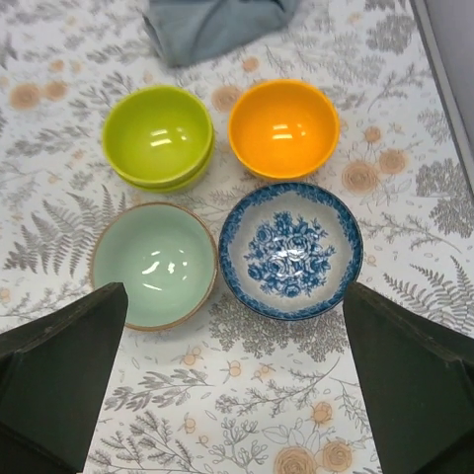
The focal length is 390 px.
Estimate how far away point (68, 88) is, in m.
0.489
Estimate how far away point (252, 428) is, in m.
0.372
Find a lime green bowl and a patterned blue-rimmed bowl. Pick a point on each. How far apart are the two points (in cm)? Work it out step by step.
Lime green bowl: at (159, 128), depth ≈ 42.1 cm
Patterned blue-rimmed bowl: at (290, 239), depth ≈ 37.0 cm
Gap across the image ≈ 18.1 cm
Depth gap = 42.1 − 37.0 = 5.1 cm
Distance = √(gap across the image² + depth gap²) = √(18.1² + 5.1²) = 18.8 cm
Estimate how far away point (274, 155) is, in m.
0.420
